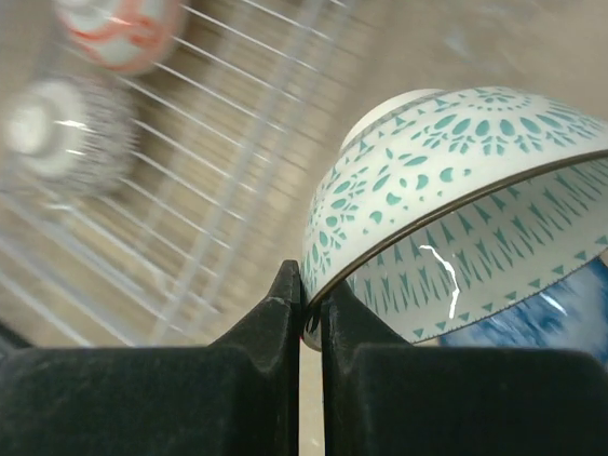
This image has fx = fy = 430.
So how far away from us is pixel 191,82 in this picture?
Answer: 37.1 centimetres
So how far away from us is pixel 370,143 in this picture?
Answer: 11.7 centimetres
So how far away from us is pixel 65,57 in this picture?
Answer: 45.9 centimetres
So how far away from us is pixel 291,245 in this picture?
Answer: 38.6 centimetres
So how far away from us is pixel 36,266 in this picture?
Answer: 48.9 centimetres
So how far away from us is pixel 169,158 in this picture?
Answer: 42.4 centimetres
